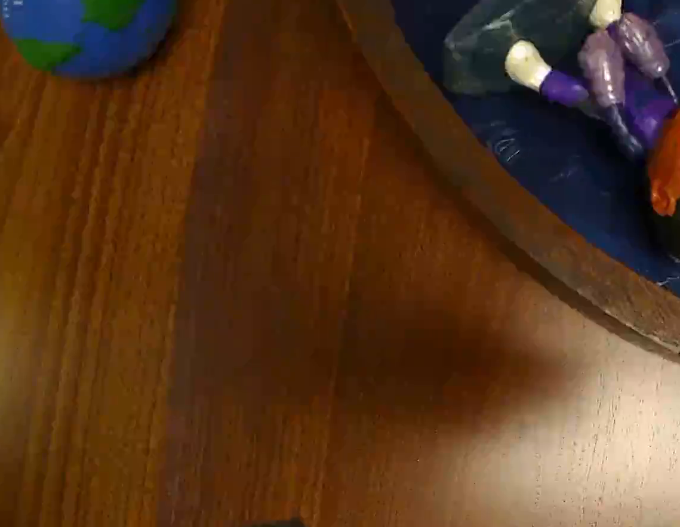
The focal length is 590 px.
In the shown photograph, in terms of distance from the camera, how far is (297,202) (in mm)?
235

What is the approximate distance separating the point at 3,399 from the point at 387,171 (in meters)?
0.189

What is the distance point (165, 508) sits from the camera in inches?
9.37

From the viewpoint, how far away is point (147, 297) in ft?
0.809

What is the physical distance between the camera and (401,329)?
221 millimetres

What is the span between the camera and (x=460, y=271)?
8.55 inches

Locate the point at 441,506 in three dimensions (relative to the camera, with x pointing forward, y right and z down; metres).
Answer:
(0.211, 0.035, 0.092)

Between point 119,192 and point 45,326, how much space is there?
0.208 ft

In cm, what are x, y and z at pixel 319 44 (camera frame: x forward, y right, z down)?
(23.8, -0.9, -8.4)

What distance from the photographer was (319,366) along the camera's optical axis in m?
0.227

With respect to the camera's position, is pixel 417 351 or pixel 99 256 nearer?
pixel 417 351

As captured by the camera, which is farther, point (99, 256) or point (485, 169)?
point (99, 256)

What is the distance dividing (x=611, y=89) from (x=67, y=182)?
0.697 ft

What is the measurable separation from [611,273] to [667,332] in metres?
0.025

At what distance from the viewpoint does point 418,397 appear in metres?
0.217

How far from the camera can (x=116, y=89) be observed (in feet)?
0.846

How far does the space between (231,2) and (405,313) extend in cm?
14.1

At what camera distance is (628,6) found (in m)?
0.200

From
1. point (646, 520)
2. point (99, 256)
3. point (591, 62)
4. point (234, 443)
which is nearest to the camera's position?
point (591, 62)

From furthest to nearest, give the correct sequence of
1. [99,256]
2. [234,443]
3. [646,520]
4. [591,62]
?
[99,256] > [234,443] > [646,520] > [591,62]

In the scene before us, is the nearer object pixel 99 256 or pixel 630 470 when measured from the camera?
pixel 630 470

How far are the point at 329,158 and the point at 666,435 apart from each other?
0.547 ft

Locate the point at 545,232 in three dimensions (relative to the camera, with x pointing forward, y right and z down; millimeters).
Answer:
(165, 58, -11)
